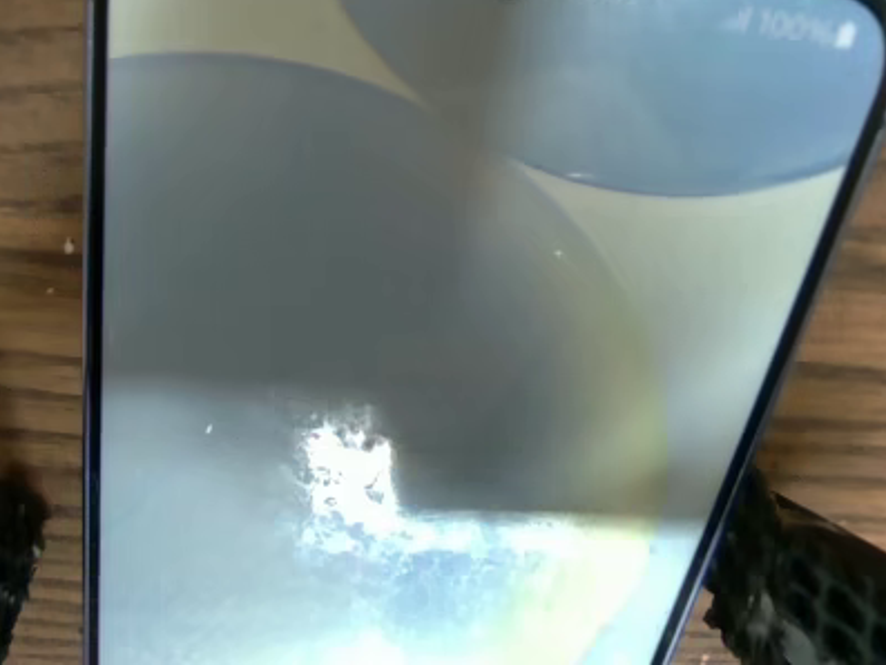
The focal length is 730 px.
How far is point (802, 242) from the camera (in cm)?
7.8
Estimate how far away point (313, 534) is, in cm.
9.1
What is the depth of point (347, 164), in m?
0.074
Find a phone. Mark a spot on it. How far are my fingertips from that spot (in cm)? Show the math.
Where the fingertips would meet: at (375, 521), depth ~ 9.5 cm
Phone: at (487, 130), depth ~ 7.3 cm
Ahead = object depth - fingertip depth = 7.3 - 9.5 = -2.2 cm
Right of the fingertips ~ 1.1 cm
Down from the fingertips ~ -4.7 cm
Total distance = sqrt(ahead**2 + right**2 + down**2) = sqrt((-2.2)**2 + 1.1**2 + (-4.7)**2) = 5.3 cm
